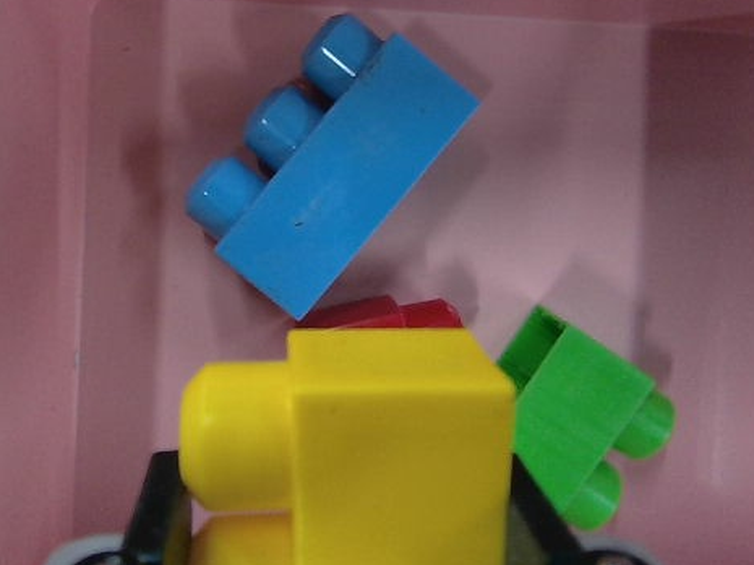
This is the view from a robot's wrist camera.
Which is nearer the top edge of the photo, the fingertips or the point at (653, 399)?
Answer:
The point at (653, 399) is nearer the top of the photo than the fingertips.
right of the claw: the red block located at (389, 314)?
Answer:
yes
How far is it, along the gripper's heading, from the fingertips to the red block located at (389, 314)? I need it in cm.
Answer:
Estimated 10.1 cm.
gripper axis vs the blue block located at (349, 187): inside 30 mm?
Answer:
no
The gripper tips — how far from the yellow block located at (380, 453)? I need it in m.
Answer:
Something like 0.041 m.
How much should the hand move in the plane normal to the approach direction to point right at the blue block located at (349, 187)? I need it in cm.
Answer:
Go 0.8 cm to the right and 5.5 cm up.
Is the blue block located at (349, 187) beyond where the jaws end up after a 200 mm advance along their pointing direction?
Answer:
no
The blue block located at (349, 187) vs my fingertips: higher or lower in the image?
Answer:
In the image, the blue block located at (349, 187) appears higher than the fingertips.
